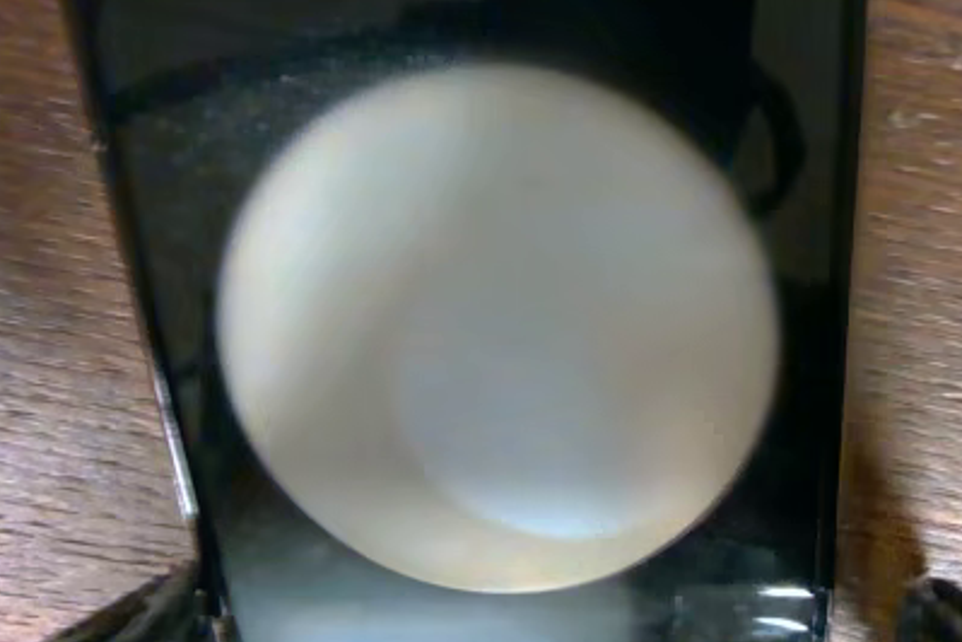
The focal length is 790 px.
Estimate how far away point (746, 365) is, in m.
0.09
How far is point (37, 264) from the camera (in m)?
0.09
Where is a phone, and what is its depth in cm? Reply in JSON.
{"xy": [254, 8], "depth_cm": 7.7}
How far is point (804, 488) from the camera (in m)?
0.09
